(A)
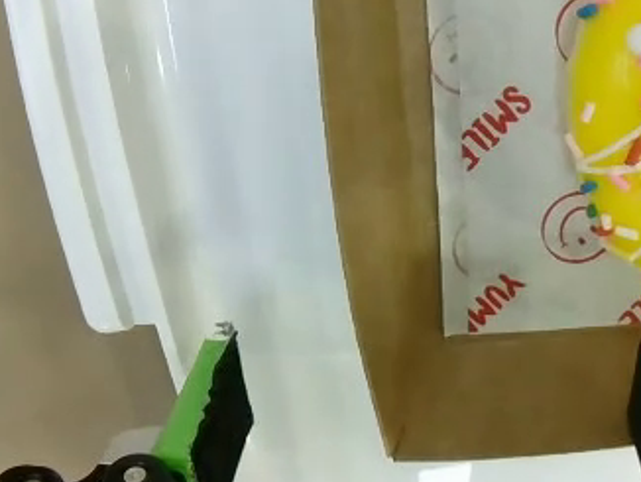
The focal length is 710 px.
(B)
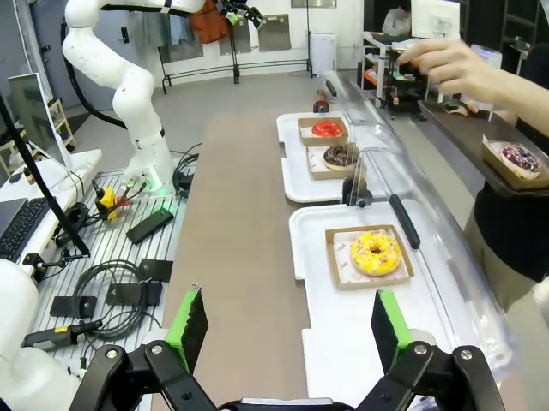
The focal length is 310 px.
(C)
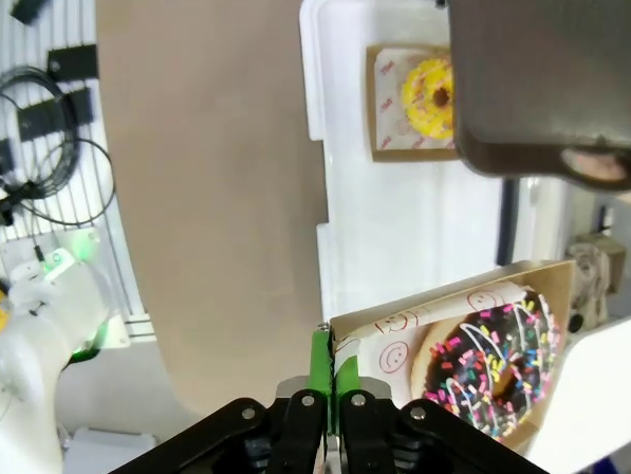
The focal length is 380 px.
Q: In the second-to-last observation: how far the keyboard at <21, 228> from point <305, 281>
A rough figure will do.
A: About 99 cm.
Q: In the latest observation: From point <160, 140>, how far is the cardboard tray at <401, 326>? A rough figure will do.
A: About 38 cm.
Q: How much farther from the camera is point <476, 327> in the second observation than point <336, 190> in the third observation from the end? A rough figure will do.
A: 14 cm.
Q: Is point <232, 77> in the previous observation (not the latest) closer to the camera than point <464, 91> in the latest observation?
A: No.
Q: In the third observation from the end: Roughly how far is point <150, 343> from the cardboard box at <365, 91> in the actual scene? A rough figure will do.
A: About 10 cm.
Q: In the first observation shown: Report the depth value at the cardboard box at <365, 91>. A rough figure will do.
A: About 13 cm.
